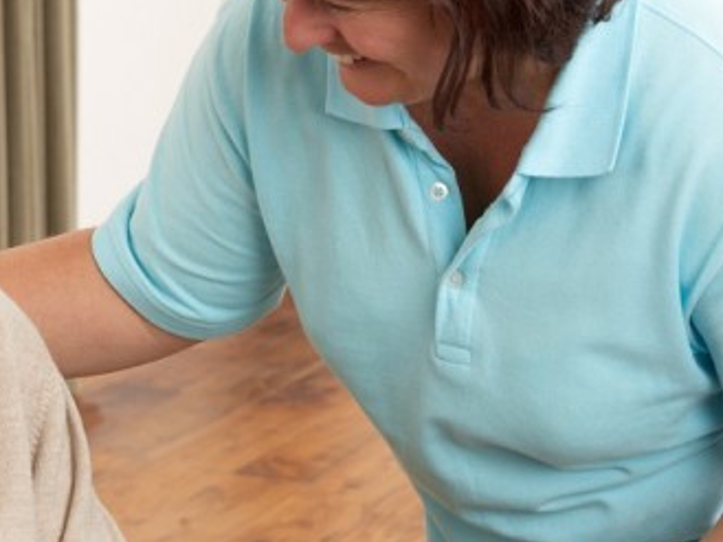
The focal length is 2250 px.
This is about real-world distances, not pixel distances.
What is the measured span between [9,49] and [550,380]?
9.93 ft

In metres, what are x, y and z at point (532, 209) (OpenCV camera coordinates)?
(0.13, -0.05, 1.66)

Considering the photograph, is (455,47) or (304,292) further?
(304,292)

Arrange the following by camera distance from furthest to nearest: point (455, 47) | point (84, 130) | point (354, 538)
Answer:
point (84, 130) → point (354, 538) → point (455, 47)

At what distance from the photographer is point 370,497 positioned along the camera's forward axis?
426cm

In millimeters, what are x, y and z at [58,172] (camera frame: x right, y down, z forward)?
(-641, -210, 4797)

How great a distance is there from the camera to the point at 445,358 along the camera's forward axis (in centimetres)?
169

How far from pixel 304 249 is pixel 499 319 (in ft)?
0.66

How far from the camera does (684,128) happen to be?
5.30 ft

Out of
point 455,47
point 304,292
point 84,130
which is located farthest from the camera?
point 84,130

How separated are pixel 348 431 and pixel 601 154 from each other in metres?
3.09

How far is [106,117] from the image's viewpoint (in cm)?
531

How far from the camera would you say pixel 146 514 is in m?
4.13

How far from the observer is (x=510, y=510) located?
1.77 m

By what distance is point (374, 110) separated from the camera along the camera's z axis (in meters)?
1.71

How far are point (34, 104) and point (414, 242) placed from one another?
2.98m

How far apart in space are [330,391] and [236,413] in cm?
27

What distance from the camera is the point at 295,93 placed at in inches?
70.1

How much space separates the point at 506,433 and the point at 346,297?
0.17m

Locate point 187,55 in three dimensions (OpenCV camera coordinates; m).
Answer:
(-0.44, -0.54, 5.66)

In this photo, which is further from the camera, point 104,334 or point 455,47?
point 104,334

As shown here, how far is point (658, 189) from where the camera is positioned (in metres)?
1.62

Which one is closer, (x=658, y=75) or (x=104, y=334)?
(x=658, y=75)
